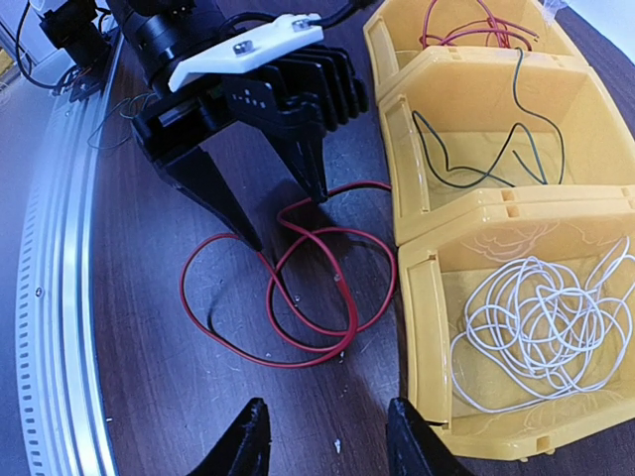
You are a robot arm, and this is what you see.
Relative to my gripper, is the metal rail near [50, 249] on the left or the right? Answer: Left.
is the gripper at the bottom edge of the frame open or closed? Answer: Open
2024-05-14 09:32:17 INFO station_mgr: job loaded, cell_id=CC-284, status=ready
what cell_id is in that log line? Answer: The cell_id is CC-284.
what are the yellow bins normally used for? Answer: Storing and sorting small items
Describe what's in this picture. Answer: A black robot gripper reaches toward a loose red cable on a dark tabletop, next to yellow bins holding red, dark and white cables, with a metal rail on the left and another pair of black fingertips at the bottom edge.
